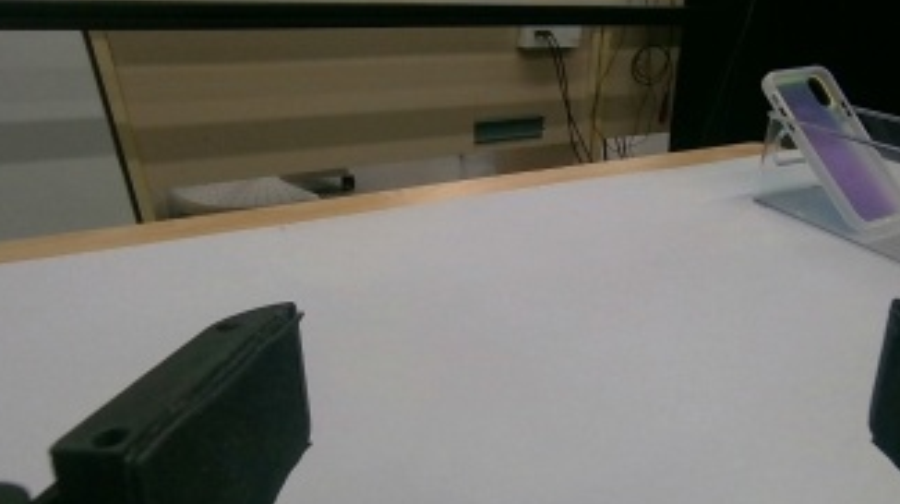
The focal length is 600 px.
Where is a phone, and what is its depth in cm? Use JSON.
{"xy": [801, 90], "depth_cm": 48.7}
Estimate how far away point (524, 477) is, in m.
0.223
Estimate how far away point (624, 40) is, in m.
1.655
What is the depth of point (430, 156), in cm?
155.8
